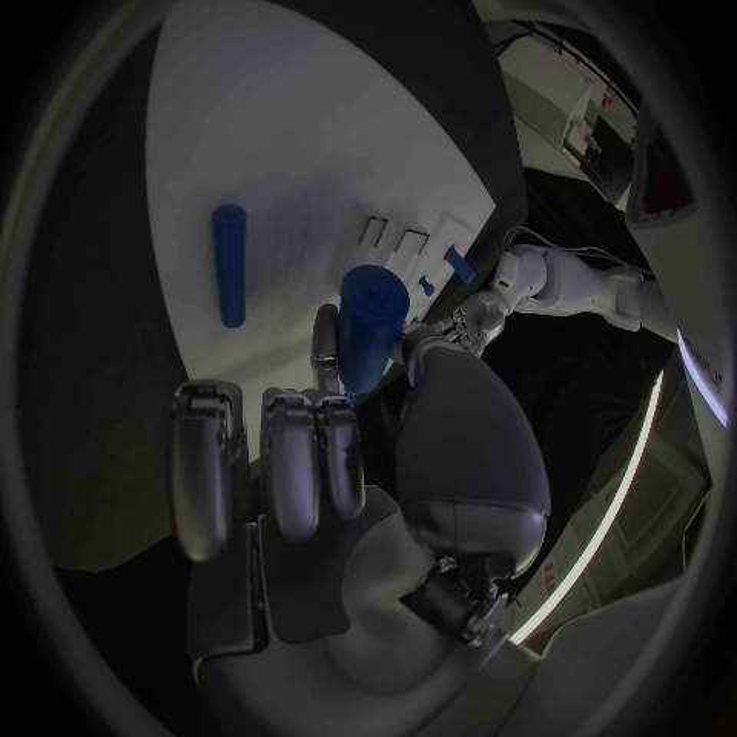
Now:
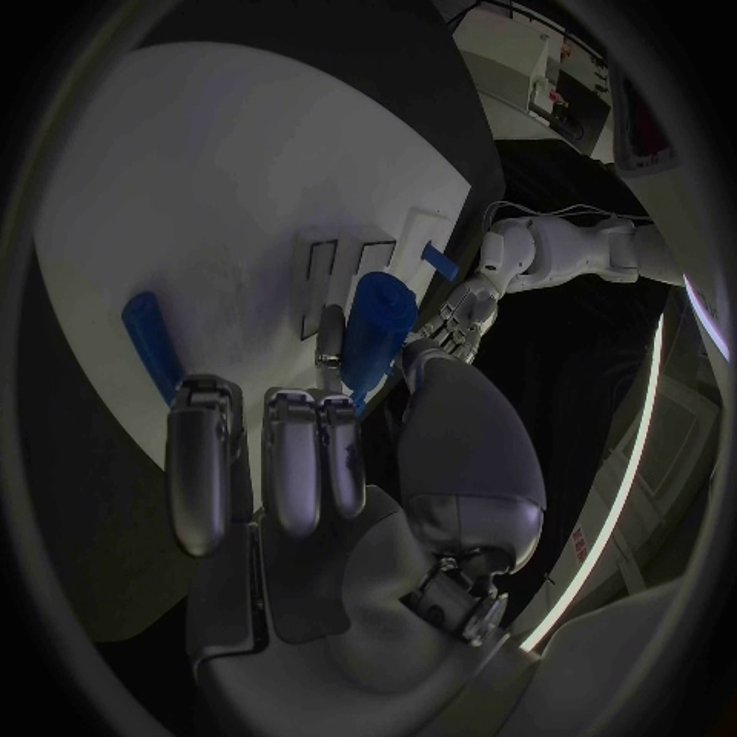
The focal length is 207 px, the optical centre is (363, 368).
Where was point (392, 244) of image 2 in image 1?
[425, 237]
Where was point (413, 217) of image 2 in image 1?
[444, 220]
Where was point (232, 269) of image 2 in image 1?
[305, 215]
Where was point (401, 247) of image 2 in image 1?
[430, 243]
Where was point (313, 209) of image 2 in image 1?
[373, 189]
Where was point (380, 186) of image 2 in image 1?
[423, 186]
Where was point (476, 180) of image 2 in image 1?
[501, 201]
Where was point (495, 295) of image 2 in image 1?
[504, 310]
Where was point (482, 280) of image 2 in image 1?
[494, 294]
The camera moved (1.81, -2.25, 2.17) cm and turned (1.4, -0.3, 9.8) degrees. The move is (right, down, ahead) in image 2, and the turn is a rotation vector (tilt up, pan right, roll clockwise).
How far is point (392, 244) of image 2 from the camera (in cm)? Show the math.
Match in image 1: (425, 237)
Lens distortion: too large to triangulate
Estimated depth ≈ 14.5 cm
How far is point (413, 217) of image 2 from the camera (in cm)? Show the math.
Match in image 1: (444, 220)
Lens distortion: too large to triangulate
Estimated depth ≈ 17.6 cm
